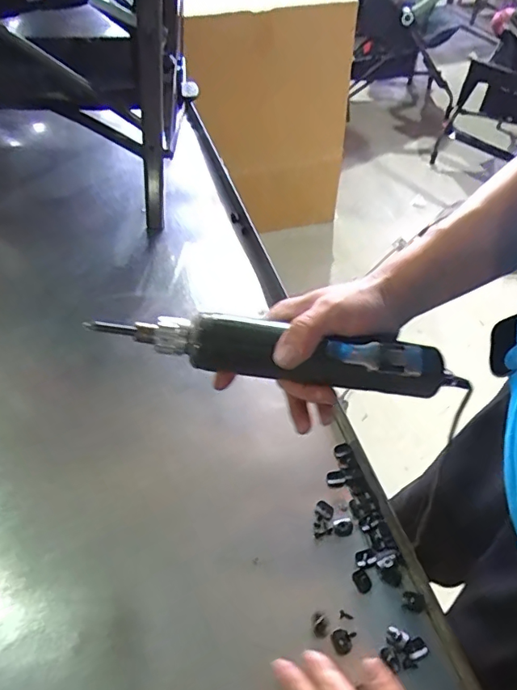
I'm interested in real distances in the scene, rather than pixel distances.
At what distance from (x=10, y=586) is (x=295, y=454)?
30.4 cm

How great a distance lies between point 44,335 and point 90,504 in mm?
267

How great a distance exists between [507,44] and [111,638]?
8.956ft

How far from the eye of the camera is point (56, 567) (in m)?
0.48

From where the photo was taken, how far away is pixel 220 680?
1.382ft

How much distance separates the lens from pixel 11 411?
59.5 cm

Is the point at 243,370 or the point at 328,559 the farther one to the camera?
the point at 328,559

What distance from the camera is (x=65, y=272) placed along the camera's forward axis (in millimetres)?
801

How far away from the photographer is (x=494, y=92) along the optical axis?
238.7cm

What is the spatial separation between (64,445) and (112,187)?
544 millimetres

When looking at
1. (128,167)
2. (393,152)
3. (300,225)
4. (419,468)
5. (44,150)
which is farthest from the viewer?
(393,152)

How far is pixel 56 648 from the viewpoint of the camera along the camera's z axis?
43.4cm

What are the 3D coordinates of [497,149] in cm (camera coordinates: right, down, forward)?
(120.6, -98.7, 247.0)

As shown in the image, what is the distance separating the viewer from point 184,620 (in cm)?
45.2

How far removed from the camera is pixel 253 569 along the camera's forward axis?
479 mm

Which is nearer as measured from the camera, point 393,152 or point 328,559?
point 328,559

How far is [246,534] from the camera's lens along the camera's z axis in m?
0.51

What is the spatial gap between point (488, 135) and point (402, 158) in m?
0.43

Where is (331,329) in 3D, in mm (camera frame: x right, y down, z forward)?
(48, -10, 325)

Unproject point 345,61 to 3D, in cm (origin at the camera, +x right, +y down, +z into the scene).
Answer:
(35.3, -114.5, 200.4)

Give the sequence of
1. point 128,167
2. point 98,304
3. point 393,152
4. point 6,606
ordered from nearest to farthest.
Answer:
1. point 6,606
2. point 98,304
3. point 128,167
4. point 393,152

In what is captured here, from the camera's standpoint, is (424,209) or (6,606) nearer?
(6,606)

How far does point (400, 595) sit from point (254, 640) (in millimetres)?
139
